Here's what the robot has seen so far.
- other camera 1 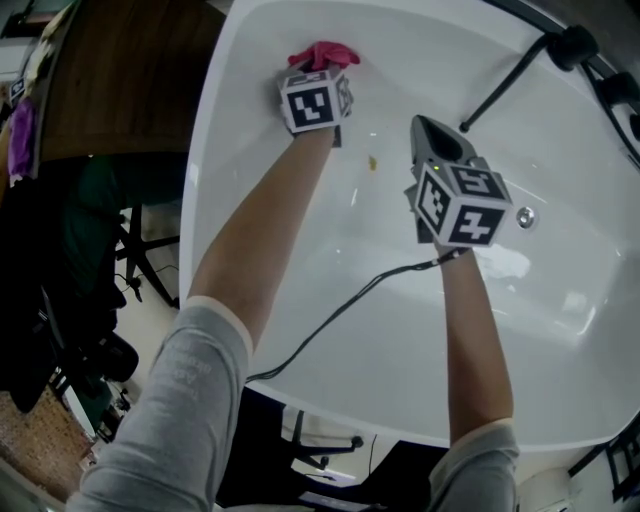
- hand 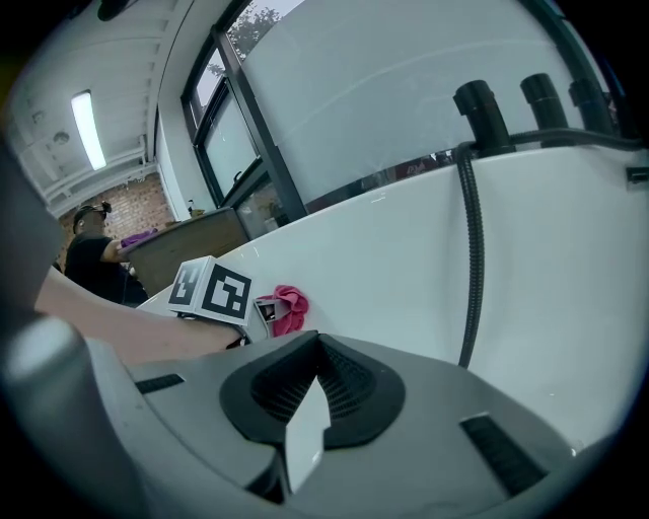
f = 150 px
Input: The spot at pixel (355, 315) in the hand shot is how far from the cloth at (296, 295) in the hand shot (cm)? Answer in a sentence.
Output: The 3D distance between the cloth at (296, 295) in the hand shot and the spot at pixel (355, 315) in the hand shot comes to 11.1 centimeters.
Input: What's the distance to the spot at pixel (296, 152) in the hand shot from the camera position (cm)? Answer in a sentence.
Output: The estimated depth of the spot at pixel (296, 152) in the hand shot from the camera is 75.4 centimeters.
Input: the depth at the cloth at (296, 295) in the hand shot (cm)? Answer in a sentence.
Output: Measured from the camera, the cloth at (296, 295) in the hand shot is 27.1 centimeters away.
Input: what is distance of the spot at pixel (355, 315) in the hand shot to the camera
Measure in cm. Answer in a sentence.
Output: The camera is separated from the spot at pixel (355, 315) in the hand shot by 21.6 centimeters.
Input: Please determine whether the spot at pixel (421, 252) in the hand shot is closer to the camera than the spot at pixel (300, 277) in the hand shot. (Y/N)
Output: Y
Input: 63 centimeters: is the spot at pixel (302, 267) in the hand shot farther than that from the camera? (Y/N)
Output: N
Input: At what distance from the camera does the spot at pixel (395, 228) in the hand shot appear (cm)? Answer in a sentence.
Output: The spot at pixel (395, 228) in the hand shot lies at roughly 15.4 centimeters from the camera.
